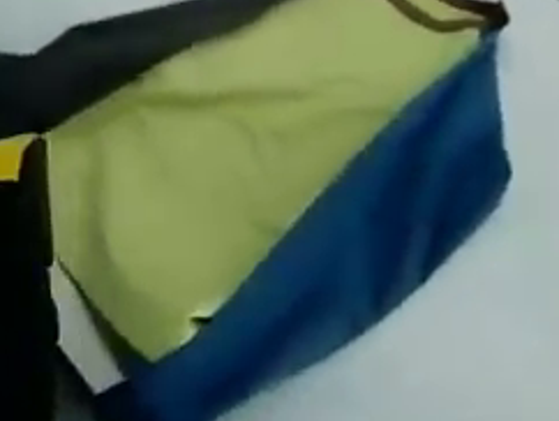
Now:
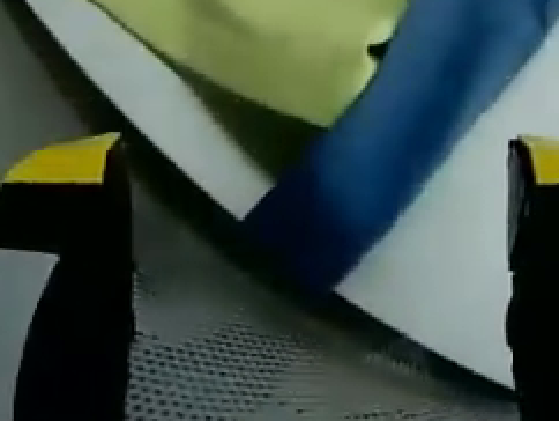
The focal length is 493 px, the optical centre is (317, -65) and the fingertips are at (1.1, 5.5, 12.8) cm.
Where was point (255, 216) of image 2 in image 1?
[106, 395]
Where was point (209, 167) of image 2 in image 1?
[83, 351]
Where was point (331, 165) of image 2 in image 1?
[152, 389]
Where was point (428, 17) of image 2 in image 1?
[258, 296]
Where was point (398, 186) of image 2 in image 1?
[201, 414]
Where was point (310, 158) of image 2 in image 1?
[138, 380]
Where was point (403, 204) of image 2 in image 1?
out of view
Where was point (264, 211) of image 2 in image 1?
[112, 395]
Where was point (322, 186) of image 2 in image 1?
[140, 395]
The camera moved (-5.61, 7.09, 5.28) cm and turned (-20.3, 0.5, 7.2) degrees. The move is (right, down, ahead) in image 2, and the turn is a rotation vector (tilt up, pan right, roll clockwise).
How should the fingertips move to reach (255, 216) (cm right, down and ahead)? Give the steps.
In image 1: (106, 395)
Lens distortion: too large to triangulate
Depth ≈ 13.9 cm
Right of the camera ≈ -2.0 cm
Down from the camera ≈ 9.0 cm
From the fingertips = (right, down, depth) − fingertips = (-2.0, 9.0, 13.9) − (1.1, 5.5, 12.8) = (-3.1, 3.5, 1.1) cm
Between the fingers? no
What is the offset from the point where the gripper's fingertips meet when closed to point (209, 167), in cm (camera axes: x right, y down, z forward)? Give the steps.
In image 1: (83, 351)
Lens distortion: too large to triangulate
Depth ≈ 17.7 cm
Right of the camera ≈ -4.3 cm
Down from the camera ≈ 9.2 cm
From the fingertips = (right, down, depth) − fingertips = (-4.3, 9.2, 17.7) − (1.1, 5.5, 12.8) = (-5.4, 3.7, 4.9) cm
Between the fingers? no
